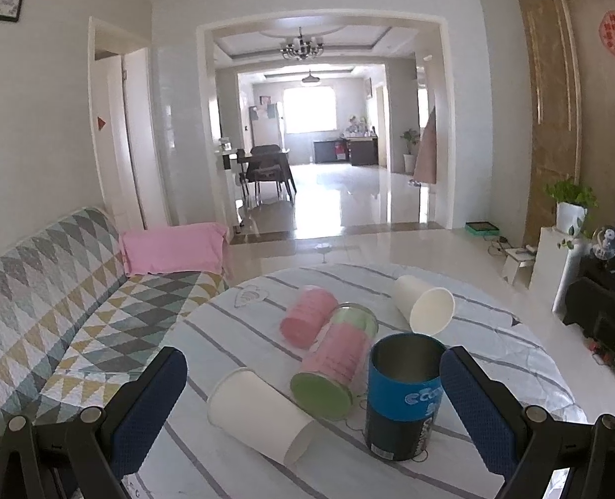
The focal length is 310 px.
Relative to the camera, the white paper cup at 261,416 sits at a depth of 23 centimeters.
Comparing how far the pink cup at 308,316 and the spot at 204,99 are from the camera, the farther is the spot at 204,99.
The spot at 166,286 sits 127 centimeters from the camera.
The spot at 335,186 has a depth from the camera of 458 centimeters.
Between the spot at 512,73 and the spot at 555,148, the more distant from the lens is the spot at 512,73.
